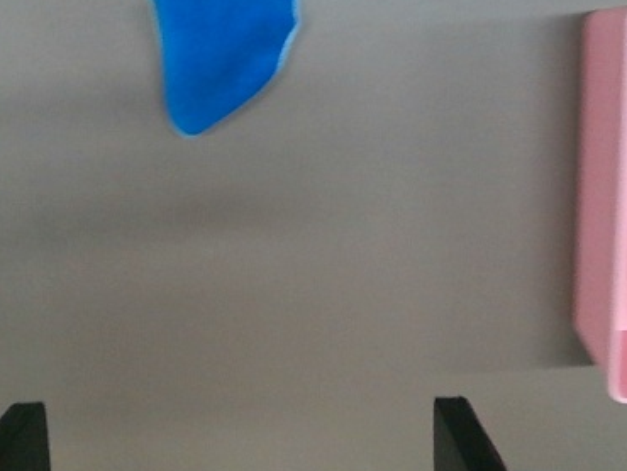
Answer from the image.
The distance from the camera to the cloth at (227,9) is 0.541 meters.
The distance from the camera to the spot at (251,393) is 0.679 meters.
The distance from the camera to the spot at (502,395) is 0.679 meters.
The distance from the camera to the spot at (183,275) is 0.634 meters.
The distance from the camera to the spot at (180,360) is 0.666 meters.
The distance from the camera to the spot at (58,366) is 0.670 meters.
